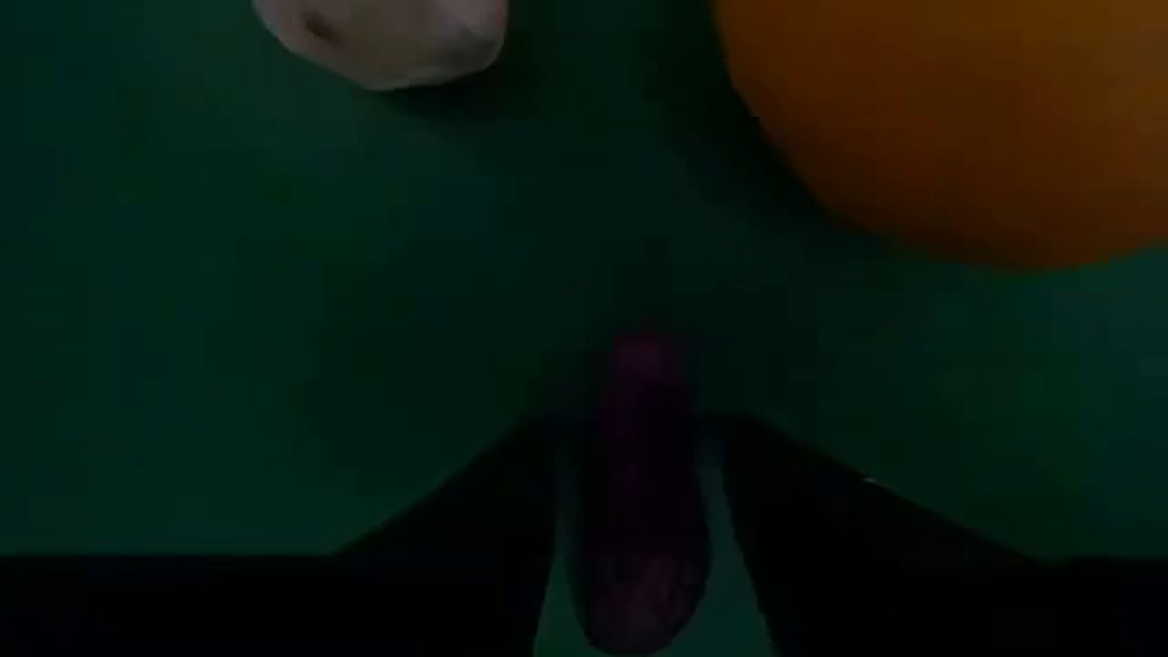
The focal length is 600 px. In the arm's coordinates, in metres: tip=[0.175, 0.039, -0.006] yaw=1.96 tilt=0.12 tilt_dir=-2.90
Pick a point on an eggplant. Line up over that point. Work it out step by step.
Eggplant: at (639, 484)
Where the gripper would land: (646, 433)
Error right in the picture ≈ -0.003 m
Error up in the picture ≈ -0.003 m
Picture right, in the arm's axes = (cos(yaw), sin(yaw)) = (cos(1.96), sin(1.96)) = (-0.379, 0.925)
Picture up, in the arm's axes = (-sin(yaw), cos(yaw)) = (-0.925, -0.379)
Move = error right × picture right + error up × picture up = -0.003 × (-0.379, 0.925) + (-0.003) × (-0.925, -0.379) = (0.004, -0.002) m
Goal = tip + move = (0.175, 0.039) + (0.004, -0.002) = (0.179, 0.037) m
Length of the move = √(0.004² + (-0.002)²) = 0.004 m
Lined up before moving (within 0.02 m)? 0.004 < 0.02, so yes
